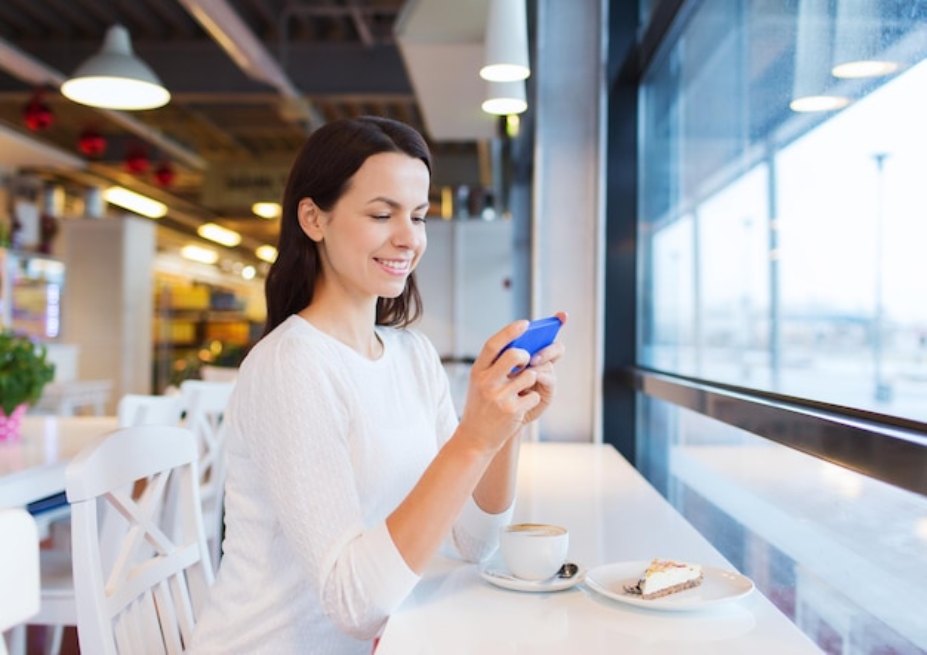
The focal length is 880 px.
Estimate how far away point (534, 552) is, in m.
1.231
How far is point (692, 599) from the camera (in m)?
1.193
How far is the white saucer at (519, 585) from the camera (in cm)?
123.1
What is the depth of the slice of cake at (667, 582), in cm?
118.4
